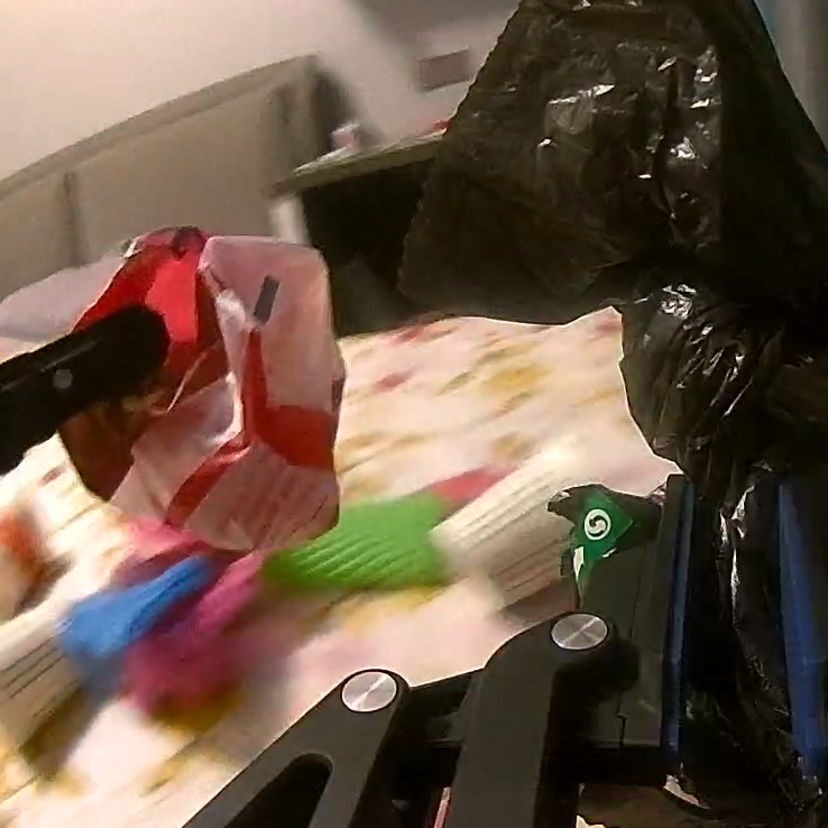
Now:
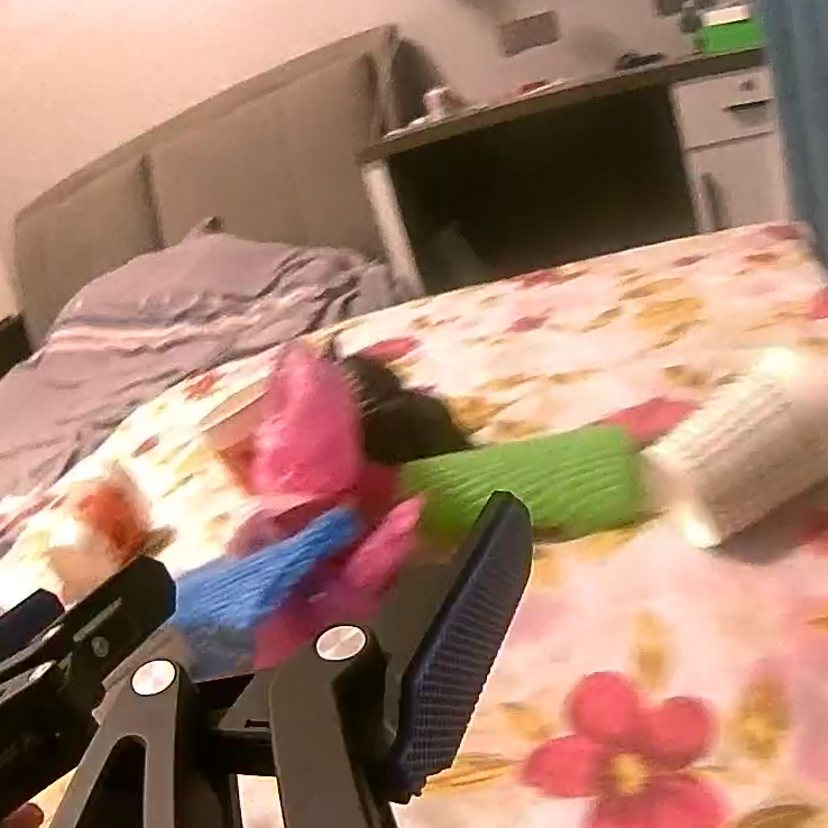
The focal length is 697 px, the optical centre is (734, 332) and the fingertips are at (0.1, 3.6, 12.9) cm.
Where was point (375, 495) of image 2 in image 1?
[228, 543]
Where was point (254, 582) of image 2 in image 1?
[123, 616]
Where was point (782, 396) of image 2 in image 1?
[572, 477]
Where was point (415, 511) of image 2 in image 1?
[257, 562]
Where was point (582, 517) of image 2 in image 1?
[396, 577]
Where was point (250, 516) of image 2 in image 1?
[130, 553]
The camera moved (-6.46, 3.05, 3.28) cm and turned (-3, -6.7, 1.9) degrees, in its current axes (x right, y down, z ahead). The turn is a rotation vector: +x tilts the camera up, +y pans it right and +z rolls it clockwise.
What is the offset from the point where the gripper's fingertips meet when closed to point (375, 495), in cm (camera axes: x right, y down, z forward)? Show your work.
Same point in image 1: (228, 543)
Lens distortion: too large to triangulate
Depth by eye ≈ 30.3 cm
Right of the camera ≈ -17.7 cm
Down from the camera ≈ 8.0 cm
Offset = (right, down, depth) - fingertips = (-17.7, 8.0, 30.3) - (0.1, 3.6, 12.9) = (-17.8, 4.4, 17.4) cm
Between the fingers? no
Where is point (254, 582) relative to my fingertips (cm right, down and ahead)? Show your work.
Same point in image 1: (123, 616)
Lens distortion: too large to triangulate
Depth by eye ≈ 20.8 cm
Right of the camera ≈ -18.5 cm
Down from the camera ≈ 9.7 cm
Offset = (right, down, depth) - fingertips = (-18.5, 9.7, 20.8) - (0.1, 3.6, 12.9) = (-18.6, 6.1, 7.9) cm
Between the fingers? no
